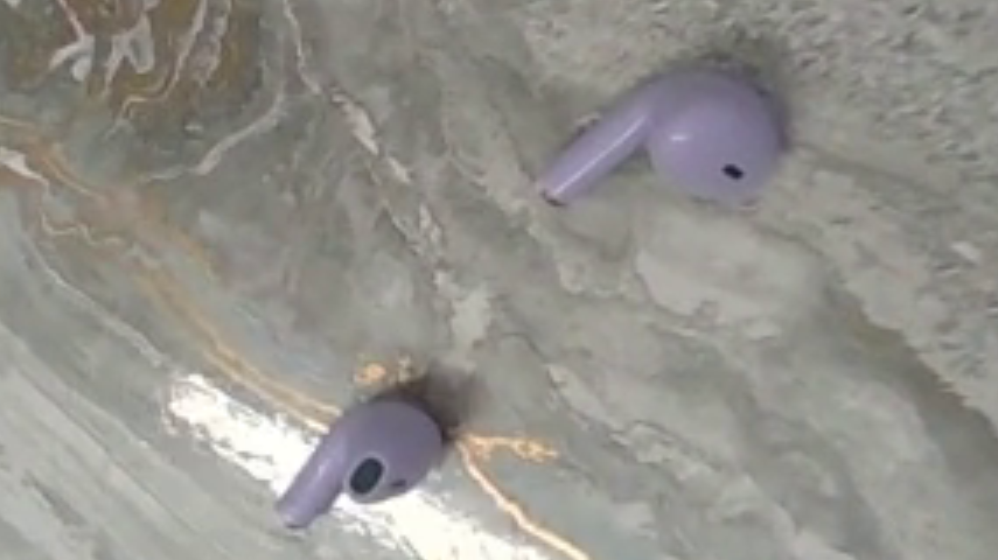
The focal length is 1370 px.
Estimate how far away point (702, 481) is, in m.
0.187
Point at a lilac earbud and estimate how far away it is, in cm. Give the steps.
Pixel: (709, 127)
Edges: (579, 134), (782, 134)
Size in pixels = 782 - 579 = 203 px
Physical size ≈ 2.7 cm
Distance = focal length · physical size / size in pixels = 1370 · 2.7 / 203 = 18.2 cm
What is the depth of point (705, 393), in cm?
18.5
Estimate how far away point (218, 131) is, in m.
0.211
